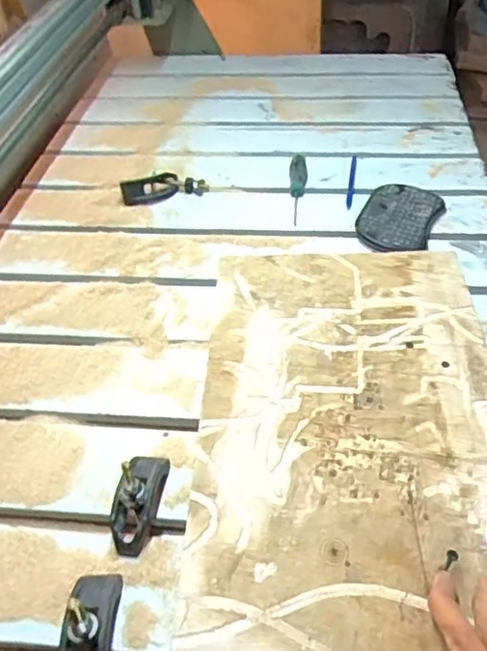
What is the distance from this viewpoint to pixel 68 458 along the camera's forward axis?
54.2cm

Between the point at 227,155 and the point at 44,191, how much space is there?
28.0 cm

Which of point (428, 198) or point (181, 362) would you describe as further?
point (428, 198)

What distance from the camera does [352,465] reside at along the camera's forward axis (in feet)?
1.524

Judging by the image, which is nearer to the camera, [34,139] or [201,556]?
[201,556]

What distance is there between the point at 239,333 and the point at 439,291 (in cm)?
20.9

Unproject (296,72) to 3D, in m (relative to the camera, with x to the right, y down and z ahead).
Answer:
(0.101, -0.481, 1.116)

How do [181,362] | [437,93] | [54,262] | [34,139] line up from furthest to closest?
[34,139], [437,93], [54,262], [181,362]

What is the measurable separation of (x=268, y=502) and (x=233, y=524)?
31mm

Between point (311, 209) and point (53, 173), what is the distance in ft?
1.317

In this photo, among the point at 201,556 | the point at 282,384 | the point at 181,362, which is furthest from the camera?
the point at 181,362

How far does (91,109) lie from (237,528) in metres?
0.877

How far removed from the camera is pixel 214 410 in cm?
50.8

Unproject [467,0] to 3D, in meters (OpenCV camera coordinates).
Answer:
(0.847, -1.228, 2.200)

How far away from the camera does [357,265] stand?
0.633 meters

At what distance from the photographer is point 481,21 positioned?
2.178 m

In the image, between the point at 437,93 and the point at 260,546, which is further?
the point at 437,93

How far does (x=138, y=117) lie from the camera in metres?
1.036

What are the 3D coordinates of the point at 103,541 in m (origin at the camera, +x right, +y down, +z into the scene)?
(-0.114, 0.176, 0.483)

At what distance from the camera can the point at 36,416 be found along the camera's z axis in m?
0.583

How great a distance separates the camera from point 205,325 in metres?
0.654

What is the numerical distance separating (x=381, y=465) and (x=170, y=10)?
0.954 m

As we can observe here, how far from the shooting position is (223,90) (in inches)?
42.67
